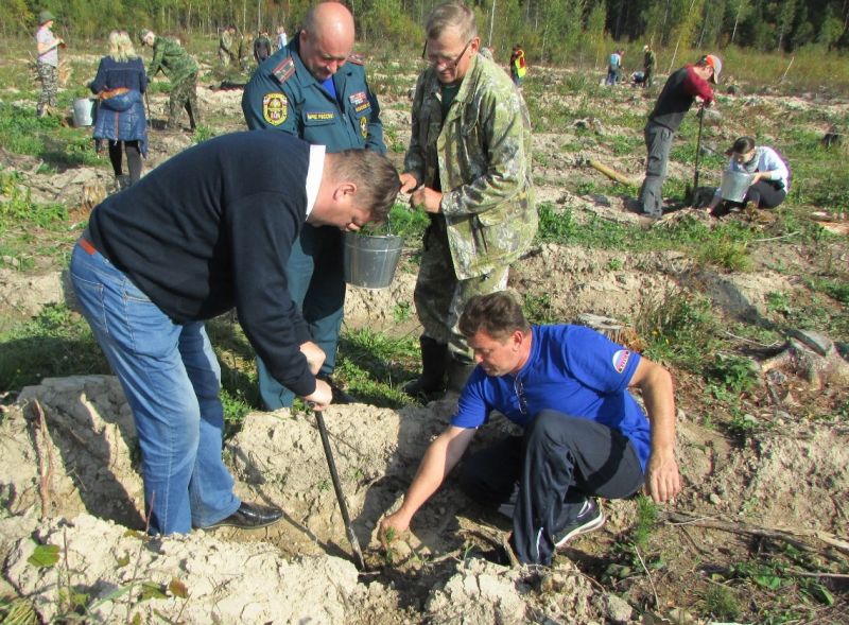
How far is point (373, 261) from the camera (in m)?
3.402
